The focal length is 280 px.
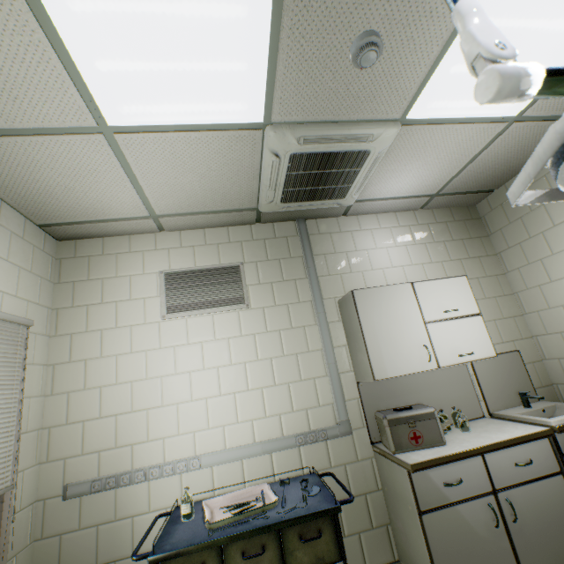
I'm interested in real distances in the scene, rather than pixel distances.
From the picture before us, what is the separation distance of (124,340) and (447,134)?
10.8ft

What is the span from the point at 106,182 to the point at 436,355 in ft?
10.0

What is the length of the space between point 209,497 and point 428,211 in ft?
12.3

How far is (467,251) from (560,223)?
32.4 inches

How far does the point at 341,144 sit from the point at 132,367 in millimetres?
2550

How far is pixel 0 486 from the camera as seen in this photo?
180 centimetres

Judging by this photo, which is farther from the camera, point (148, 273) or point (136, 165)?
point (148, 273)

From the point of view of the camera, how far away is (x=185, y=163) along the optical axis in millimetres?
2100

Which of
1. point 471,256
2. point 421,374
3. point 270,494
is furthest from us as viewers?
point 471,256

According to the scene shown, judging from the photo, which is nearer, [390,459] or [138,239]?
[390,459]

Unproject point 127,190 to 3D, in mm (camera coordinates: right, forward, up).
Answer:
(-1246, 2271, 735)

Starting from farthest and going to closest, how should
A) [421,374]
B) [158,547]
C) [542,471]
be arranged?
[421,374]
[542,471]
[158,547]

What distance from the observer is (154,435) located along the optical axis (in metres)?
2.37

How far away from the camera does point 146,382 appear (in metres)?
2.49

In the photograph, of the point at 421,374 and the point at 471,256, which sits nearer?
the point at 421,374

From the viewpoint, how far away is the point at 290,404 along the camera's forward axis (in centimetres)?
258

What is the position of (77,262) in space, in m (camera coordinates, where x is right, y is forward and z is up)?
(-2.00, 2.75, 0.19)

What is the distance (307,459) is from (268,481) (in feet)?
1.23

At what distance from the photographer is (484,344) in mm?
2561

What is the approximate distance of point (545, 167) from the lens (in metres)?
2.79

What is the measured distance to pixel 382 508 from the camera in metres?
2.41

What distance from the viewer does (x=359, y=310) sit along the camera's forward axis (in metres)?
2.51

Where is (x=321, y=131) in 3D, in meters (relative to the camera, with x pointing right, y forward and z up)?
(0.27, 1.97, 1.05)
